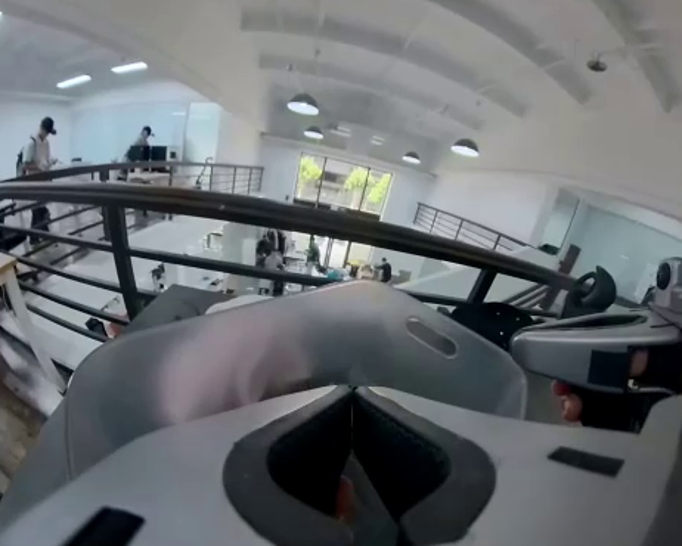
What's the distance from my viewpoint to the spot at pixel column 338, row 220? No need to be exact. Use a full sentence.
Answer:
The spot at pixel column 338, row 220 is at a depth of 25 inches.
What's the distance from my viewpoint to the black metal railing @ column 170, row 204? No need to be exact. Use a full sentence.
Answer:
The black metal railing @ column 170, row 204 is at a depth of 21 inches.
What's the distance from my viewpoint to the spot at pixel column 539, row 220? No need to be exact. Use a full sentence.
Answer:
The spot at pixel column 539, row 220 is at a depth of 103 inches.
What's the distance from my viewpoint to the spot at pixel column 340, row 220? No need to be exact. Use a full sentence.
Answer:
The spot at pixel column 340, row 220 is at a depth of 25 inches.
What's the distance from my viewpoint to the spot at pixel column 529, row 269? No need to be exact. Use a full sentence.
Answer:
The spot at pixel column 529, row 269 is at a depth of 31 inches.
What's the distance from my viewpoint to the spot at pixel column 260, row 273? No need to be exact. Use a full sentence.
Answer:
The spot at pixel column 260, row 273 is at a depth of 28 inches.
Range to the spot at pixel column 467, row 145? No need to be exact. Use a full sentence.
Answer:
The distance from the camera to the spot at pixel column 467, row 145 is 105 inches.
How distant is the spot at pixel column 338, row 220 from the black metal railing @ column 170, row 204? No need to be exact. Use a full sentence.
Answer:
A straight line from the black metal railing @ column 170, row 204 to the spot at pixel column 338, row 220 would be 19 inches long.
